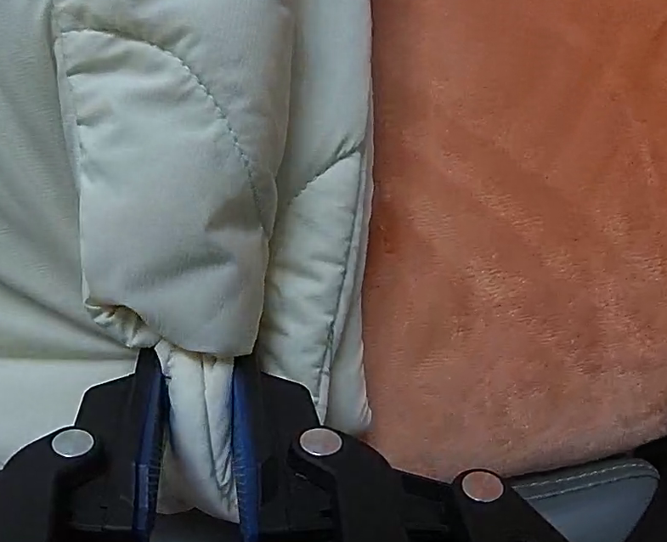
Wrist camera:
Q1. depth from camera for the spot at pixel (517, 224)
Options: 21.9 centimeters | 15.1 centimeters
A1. 15.1 centimeters

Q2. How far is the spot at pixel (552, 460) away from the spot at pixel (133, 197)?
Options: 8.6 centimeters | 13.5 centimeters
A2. 13.5 centimeters

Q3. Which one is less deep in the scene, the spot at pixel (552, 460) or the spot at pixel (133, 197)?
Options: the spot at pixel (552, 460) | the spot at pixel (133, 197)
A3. the spot at pixel (133, 197)

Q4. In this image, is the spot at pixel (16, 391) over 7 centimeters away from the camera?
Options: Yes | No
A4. Yes

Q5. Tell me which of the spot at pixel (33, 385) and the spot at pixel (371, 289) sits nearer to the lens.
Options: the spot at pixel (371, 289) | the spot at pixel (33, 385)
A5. the spot at pixel (33, 385)

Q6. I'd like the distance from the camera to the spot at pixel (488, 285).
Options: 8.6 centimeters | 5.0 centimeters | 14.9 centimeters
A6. 14.9 centimeters

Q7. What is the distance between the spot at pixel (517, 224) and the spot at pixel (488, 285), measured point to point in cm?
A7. 2.0 centimeters

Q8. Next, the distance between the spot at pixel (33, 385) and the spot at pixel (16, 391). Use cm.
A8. 0.5 centimeters

